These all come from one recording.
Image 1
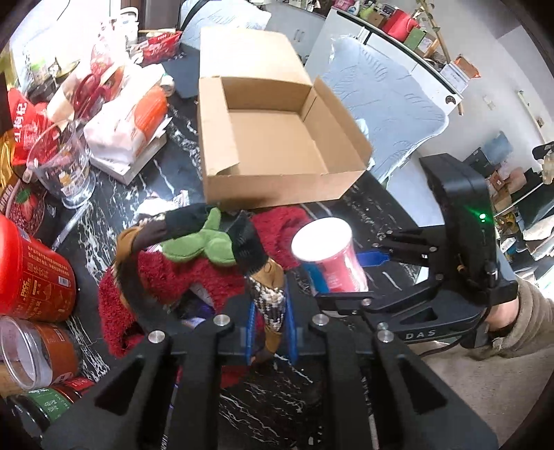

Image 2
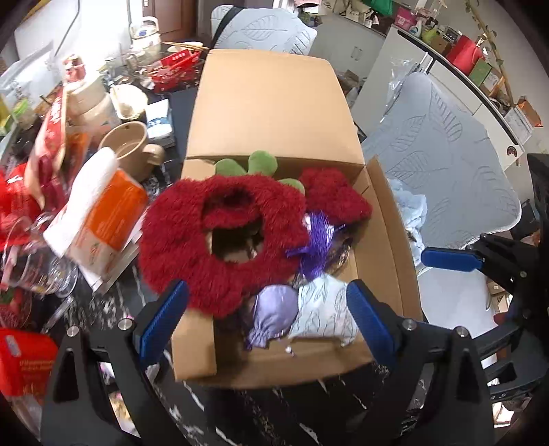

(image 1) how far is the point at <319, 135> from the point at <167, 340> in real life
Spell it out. Forty-four centimetres
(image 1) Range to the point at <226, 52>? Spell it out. Thirty-three centimetres
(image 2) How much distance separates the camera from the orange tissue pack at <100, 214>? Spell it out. Eighteen centimetres
